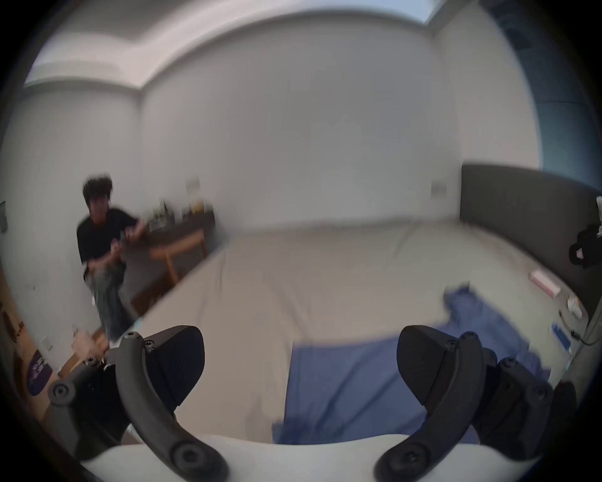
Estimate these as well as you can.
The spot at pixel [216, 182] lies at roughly 140.5 cm from the camera.
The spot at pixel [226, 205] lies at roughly 147.4 cm from the camera.
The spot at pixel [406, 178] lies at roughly 120.3 cm from the camera.
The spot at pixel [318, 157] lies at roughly 124.5 cm from the camera.
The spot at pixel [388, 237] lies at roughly 106.2 cm from the camera.
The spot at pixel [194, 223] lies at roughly 125.6 cm from the camera.
